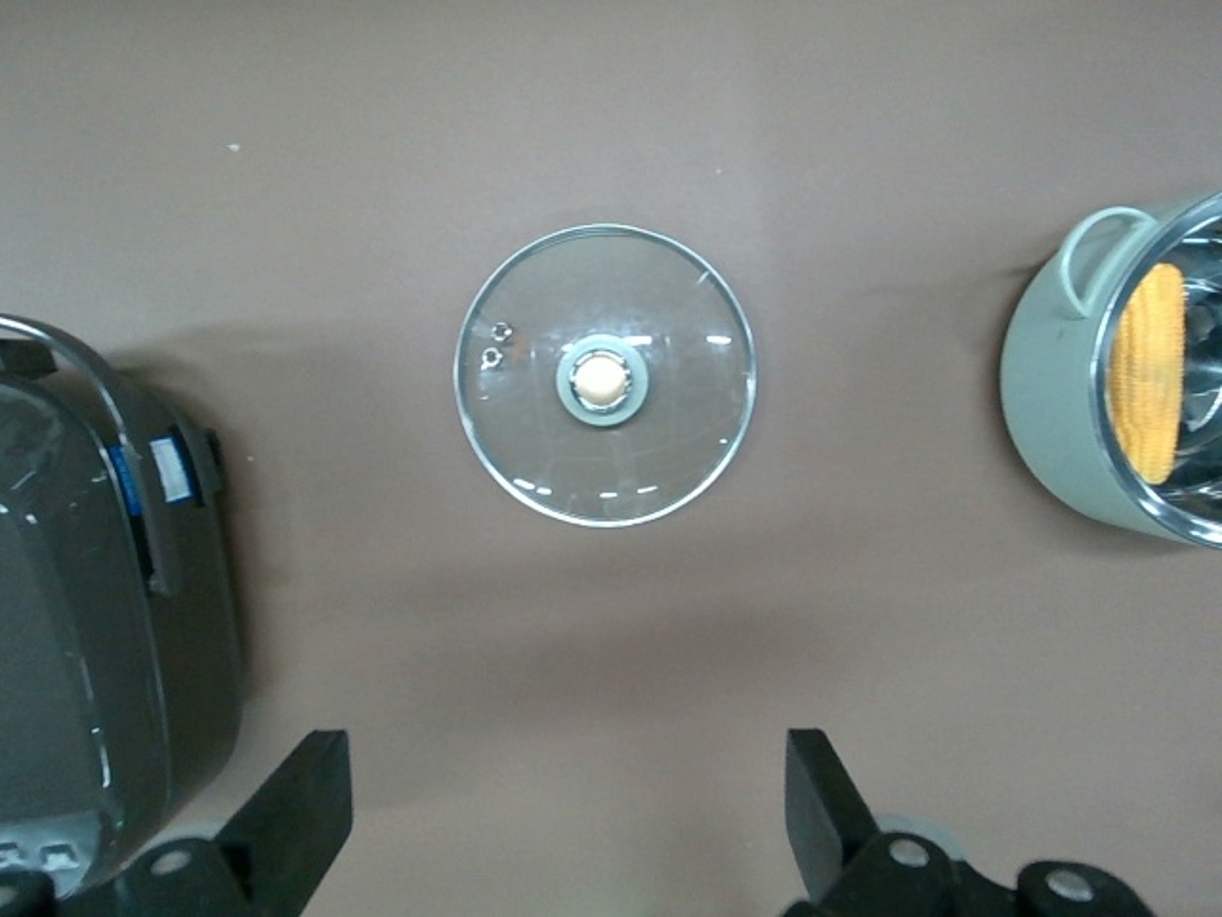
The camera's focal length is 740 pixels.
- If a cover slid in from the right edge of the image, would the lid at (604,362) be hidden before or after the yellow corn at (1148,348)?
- After.
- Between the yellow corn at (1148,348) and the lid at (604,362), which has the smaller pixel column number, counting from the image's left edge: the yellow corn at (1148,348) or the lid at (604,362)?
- The lid.
